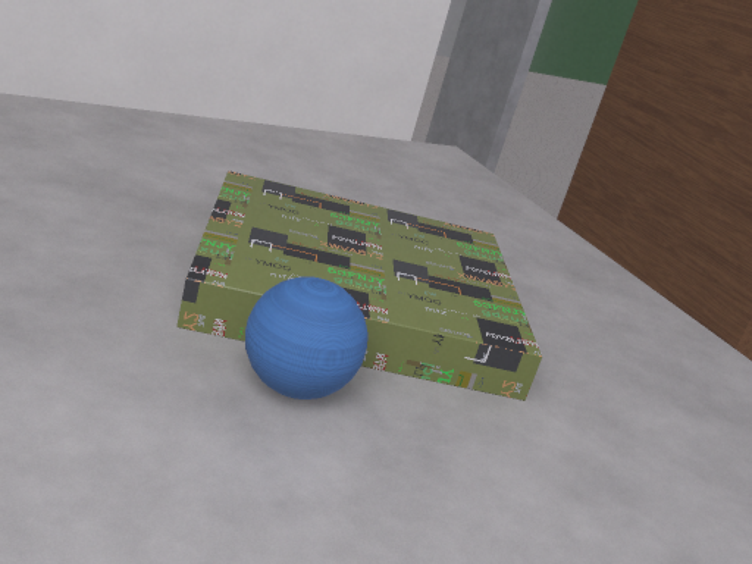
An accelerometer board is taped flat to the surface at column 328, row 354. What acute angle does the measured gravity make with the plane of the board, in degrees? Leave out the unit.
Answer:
16
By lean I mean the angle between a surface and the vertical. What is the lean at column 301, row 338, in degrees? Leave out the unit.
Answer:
27
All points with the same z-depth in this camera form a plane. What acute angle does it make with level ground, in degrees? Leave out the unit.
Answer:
66
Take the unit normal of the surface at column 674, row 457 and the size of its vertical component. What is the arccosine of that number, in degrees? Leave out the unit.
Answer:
0
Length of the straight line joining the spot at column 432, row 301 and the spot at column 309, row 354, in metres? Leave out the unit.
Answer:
0.143
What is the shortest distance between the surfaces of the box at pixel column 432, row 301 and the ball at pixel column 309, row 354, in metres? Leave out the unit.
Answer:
0.006
